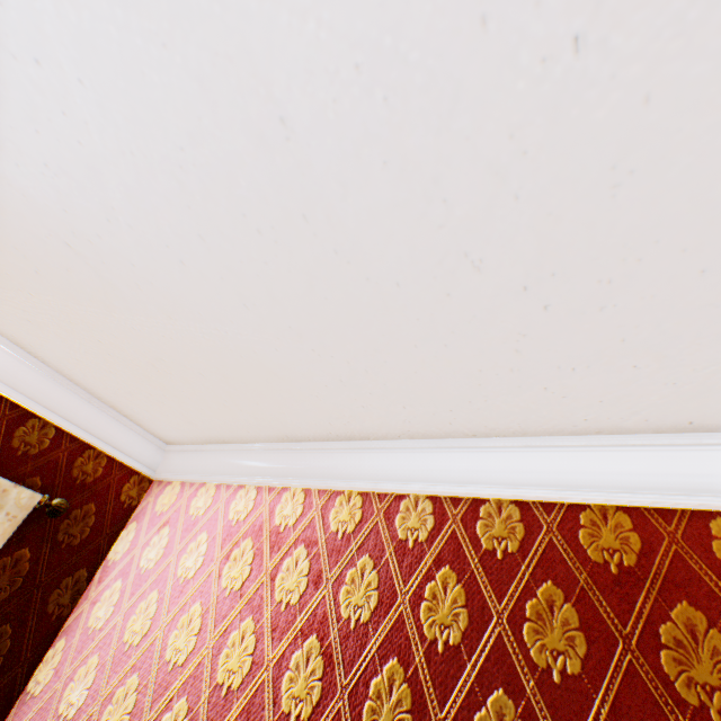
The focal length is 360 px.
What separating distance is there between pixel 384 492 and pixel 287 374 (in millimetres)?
749

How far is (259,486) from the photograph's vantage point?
215 centimetres

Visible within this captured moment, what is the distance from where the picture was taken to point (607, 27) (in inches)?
22.8

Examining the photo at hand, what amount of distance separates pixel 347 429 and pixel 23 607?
204 cm

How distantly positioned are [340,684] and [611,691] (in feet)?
2.86

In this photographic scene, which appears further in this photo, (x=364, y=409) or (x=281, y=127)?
(x=364, y=409)

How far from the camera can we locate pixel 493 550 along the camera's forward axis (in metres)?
1.38

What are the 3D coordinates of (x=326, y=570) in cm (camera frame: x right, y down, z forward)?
(-15, 95, 163)

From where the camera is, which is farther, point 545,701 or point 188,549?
point 188,549

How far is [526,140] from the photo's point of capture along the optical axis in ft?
2.36

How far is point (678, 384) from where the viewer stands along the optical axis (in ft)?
3.59

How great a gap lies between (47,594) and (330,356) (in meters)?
2.25

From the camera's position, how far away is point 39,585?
204cm

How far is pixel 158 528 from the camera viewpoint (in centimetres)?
230

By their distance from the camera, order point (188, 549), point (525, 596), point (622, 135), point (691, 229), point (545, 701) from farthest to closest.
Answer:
1. point (188, 549)
2. point (525, 596)
3. point (545, 701)
4. point (691, 229)
5. point (622, 135)

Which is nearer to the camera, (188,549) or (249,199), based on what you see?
(249,199)

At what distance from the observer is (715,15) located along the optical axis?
54 cm

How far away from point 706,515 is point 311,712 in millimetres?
1520

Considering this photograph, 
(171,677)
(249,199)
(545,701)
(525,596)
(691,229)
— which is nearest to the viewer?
(691,229)

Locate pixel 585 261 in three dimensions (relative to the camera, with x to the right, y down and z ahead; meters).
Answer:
(0.55, -0.24, 0.88)

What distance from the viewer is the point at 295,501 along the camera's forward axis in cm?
196

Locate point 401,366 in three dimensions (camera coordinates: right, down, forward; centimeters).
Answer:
(15, 2, 134)

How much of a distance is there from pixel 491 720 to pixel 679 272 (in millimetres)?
1362
